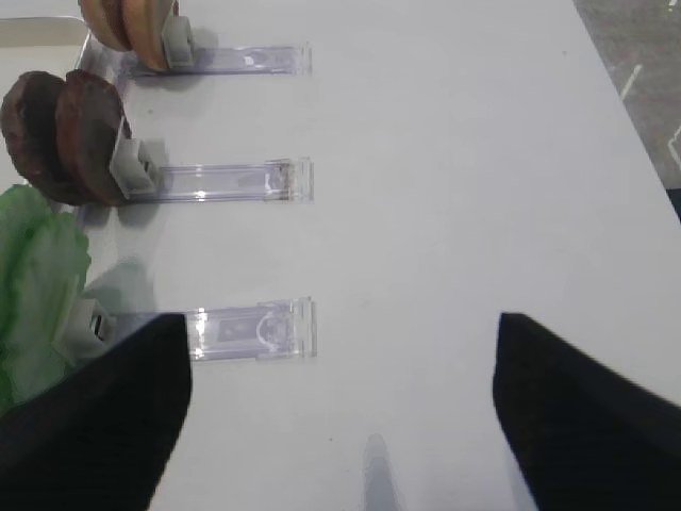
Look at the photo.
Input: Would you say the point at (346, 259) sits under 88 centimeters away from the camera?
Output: yes
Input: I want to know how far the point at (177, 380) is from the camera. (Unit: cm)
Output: about 11.2 centimeters
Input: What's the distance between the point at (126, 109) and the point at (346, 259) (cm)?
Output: about 24.4 centimeters
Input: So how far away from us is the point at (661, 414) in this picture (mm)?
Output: about 76 millimeters
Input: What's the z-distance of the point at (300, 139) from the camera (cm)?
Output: about 43.3 centimeters
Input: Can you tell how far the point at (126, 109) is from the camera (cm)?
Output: about 45.4 centimeters
